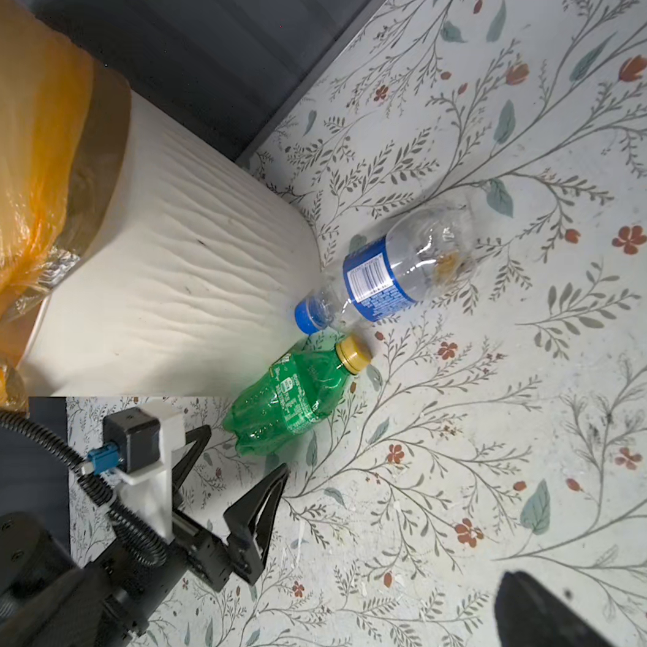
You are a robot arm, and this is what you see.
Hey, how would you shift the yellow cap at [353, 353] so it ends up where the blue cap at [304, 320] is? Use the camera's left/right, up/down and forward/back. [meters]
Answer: 0.042 to the left; 0.029 up; 0.023 forward
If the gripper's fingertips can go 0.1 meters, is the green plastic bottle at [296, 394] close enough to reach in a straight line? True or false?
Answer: False.
